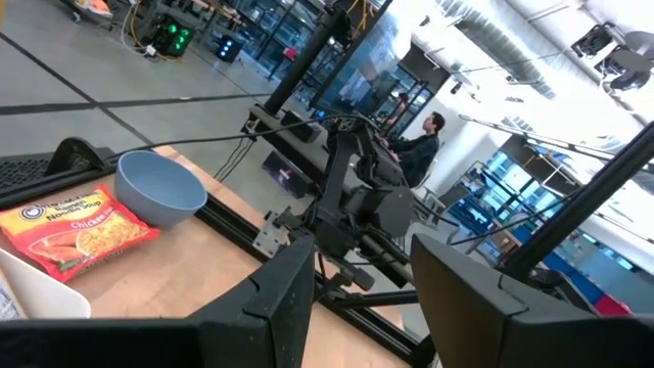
1. To place the white tray at x=51, y=301 at the blue bowl at x=159, y=190, would a person move it down or up in the picture?
up
2. Does the blue bowl at x=159, y=190 span more than 30 cm in width? Reply YES or NO.
NO
3. Ignoring horizontal offset, is the packet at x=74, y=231 down or up from the white tray at x=51, y=301 in the frame?
up
4. Look at the blue bowl at x=159, y=190. Is the packet closer to the camera than that, or farther?
closer
5. With the gripper camera fixed, should the packet be shifted right or left to centre it horizontally?
right
